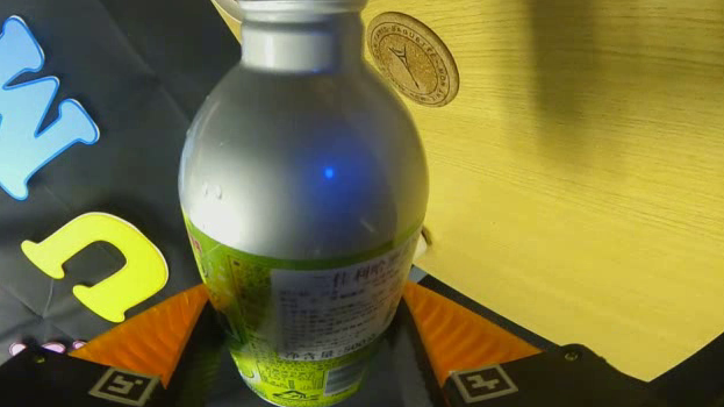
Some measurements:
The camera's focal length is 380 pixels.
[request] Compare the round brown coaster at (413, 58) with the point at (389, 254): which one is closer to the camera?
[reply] the point at (389, 254)
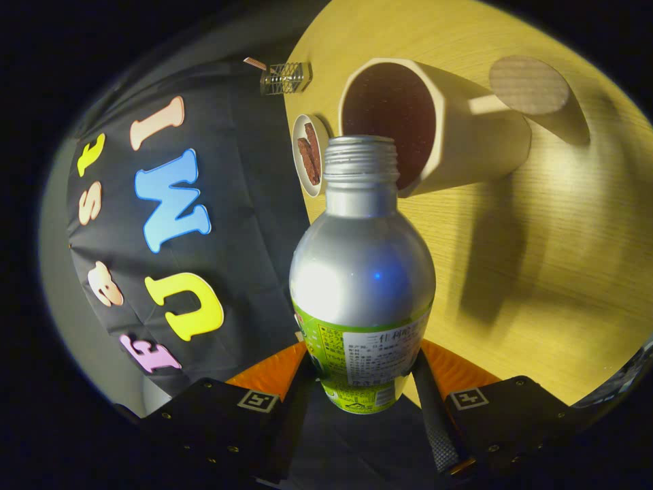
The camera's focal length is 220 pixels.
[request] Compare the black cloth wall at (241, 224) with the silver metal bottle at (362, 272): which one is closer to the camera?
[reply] the silver metal bottle
